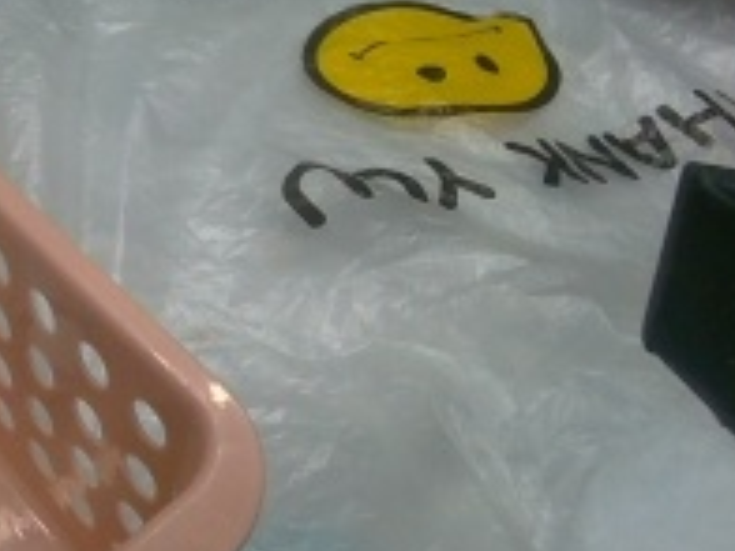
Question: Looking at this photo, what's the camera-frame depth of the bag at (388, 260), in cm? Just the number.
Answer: 26.8

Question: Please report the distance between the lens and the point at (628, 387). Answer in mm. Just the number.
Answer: 255

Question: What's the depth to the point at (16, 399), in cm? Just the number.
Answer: 16.2

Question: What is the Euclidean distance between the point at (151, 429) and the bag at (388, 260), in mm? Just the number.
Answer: 149

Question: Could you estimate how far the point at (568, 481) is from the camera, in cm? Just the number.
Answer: 22.7

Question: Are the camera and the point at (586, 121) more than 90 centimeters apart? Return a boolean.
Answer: False

